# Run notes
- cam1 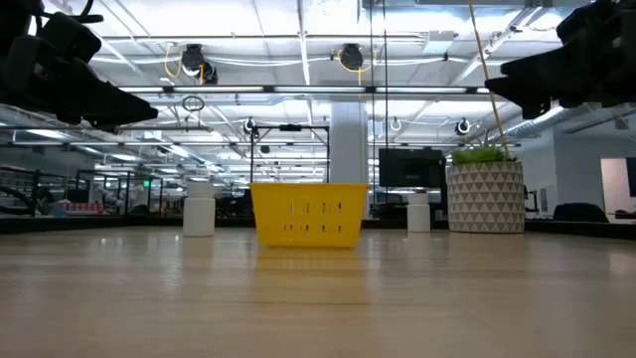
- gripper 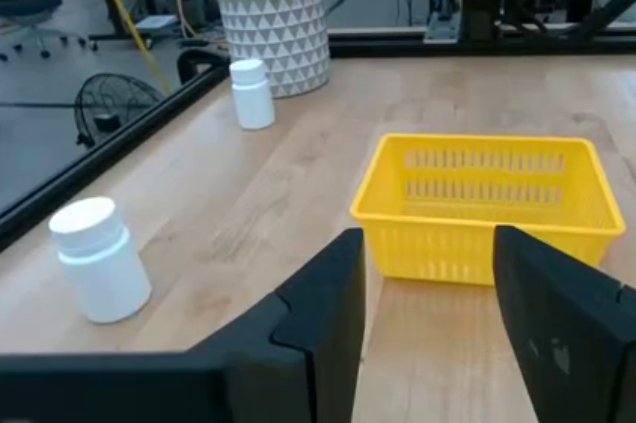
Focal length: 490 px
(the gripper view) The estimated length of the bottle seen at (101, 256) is 8 cm.
